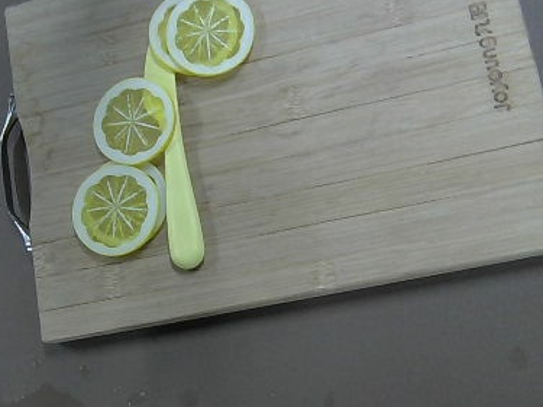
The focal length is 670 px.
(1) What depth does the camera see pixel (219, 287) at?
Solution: 40.8cm
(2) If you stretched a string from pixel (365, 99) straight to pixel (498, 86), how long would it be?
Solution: 7.7cm
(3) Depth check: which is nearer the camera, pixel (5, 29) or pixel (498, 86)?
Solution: pixel (498, 86)
